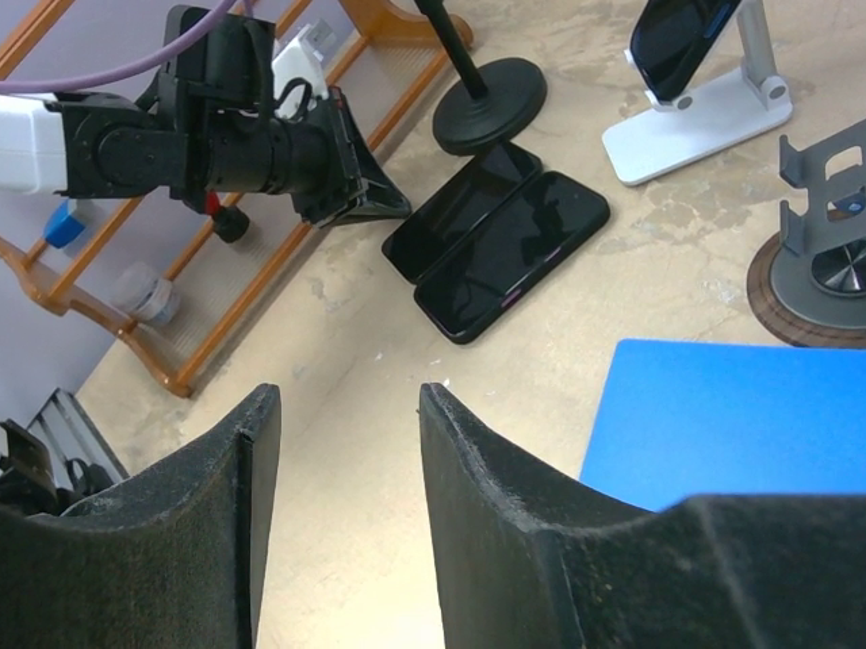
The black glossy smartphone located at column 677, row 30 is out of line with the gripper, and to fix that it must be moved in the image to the left.
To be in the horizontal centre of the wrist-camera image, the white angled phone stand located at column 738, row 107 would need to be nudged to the left.
